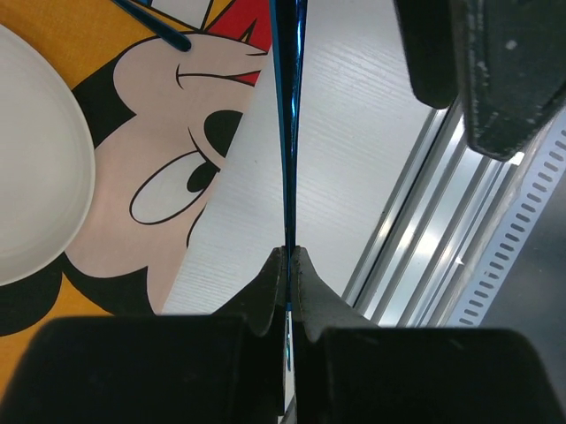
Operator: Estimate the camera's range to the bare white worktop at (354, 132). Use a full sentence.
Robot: As far as I can tell, the bare white worktop at (354, 132) is 300 mm from the camera.
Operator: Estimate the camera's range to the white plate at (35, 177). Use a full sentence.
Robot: As far as I can tell, the white plate at (35, 177) is 264 mm from the camera.
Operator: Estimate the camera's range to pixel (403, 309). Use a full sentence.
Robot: As far as I can tell, pixel (403, 309) is 348 mm from the camera.
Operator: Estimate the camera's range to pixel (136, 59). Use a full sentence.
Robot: As far as I can tell, pixel (136, 59) is 259 mm from the camera.
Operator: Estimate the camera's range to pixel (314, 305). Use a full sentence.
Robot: As far as I can tell, pixel (314, 305) is 85 mm from the camera.
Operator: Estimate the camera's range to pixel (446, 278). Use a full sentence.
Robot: As far as I can tell, pixel (446, 278) is 347 mm from the camera.
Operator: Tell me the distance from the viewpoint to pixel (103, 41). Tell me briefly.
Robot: Pixel (103, 41) is at a depth of 253 mm.
